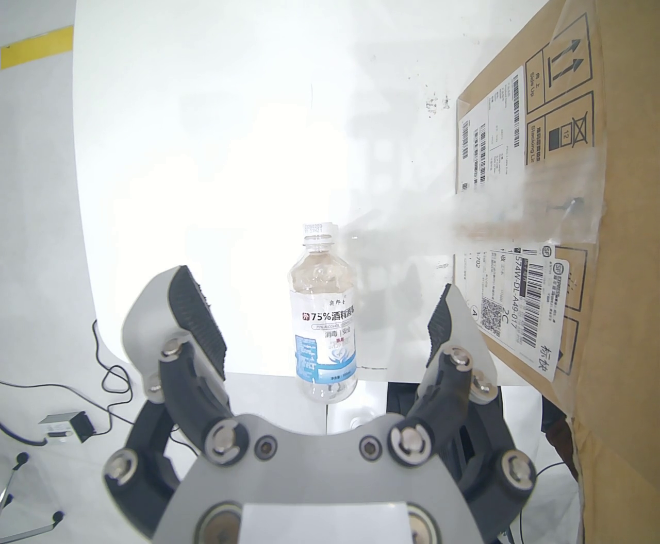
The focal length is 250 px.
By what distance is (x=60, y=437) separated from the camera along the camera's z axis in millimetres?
1041

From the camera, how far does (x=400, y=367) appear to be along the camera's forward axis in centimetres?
30.0

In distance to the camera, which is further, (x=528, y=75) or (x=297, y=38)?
(x=297, y=38)

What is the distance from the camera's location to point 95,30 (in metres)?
0.243

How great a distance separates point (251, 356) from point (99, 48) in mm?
403

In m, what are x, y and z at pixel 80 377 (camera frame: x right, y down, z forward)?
(-1.101, 0.471, 1.055)

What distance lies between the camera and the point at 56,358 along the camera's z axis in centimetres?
104.8

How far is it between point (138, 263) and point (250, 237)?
5.80 inches

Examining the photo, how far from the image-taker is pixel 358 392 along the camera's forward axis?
622mm

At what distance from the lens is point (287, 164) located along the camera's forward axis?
263 mm

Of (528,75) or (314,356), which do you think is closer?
(528,75)

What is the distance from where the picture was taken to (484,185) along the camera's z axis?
0.199 m

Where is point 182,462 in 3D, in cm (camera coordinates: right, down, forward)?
(-64.4, 87.2, 109.2)

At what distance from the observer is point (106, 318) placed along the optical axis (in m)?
0.314

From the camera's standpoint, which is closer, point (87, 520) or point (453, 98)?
point (453, 98)

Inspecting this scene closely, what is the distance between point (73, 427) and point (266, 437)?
163.3cm

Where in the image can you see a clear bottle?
[324, 315]

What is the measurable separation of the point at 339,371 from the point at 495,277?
0.159 m
